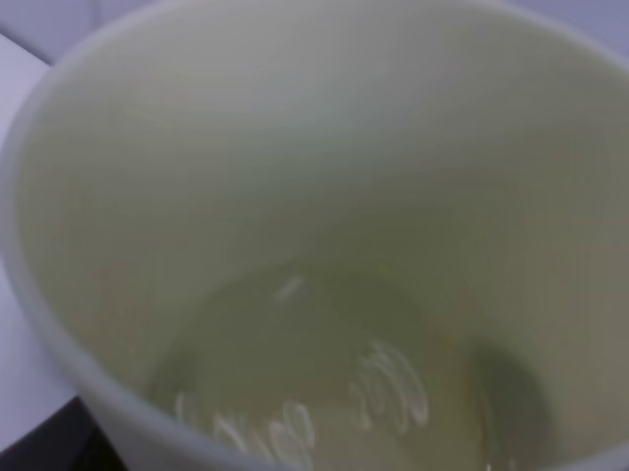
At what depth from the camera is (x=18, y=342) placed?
0.29 m

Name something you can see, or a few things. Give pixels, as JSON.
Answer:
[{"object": "beverage", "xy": [323, 392]}]

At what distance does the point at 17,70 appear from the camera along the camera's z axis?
1.341 ft

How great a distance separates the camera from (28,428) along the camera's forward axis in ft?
0.28
